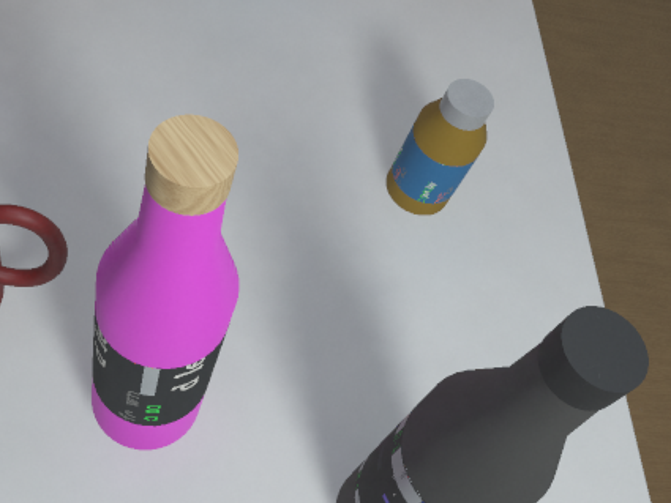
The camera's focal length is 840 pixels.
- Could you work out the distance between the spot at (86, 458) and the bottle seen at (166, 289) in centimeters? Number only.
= 17.0
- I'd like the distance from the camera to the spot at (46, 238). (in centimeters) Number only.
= 41.1
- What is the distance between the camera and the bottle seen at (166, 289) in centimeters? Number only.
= 31.8
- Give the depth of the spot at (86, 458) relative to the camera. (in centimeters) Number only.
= 44.3
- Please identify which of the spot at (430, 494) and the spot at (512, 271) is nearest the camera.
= spot at (430, 494)
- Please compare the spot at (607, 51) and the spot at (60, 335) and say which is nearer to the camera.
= spot at (60, 335)
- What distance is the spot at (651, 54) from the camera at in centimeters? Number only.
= 205.2
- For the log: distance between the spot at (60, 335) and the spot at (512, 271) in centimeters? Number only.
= 29.4
